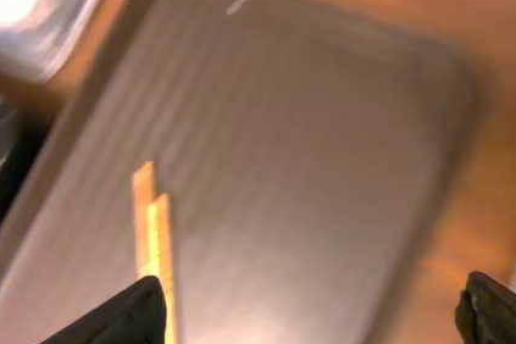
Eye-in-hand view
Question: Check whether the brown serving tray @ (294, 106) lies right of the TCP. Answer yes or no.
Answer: No

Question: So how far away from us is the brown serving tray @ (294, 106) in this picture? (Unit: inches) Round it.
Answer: 12 inches

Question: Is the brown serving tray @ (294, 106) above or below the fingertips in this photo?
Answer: Above

